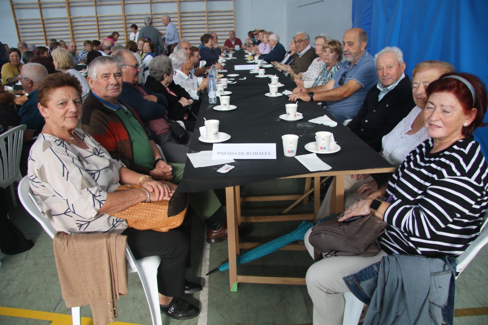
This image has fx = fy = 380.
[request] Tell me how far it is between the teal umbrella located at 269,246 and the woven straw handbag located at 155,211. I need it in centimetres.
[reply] 73
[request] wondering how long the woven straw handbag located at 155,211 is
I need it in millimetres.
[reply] 313
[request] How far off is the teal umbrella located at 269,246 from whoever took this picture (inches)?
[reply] 81
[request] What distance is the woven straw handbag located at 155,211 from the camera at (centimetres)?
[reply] 160
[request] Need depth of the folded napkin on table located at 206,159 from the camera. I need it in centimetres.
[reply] 166
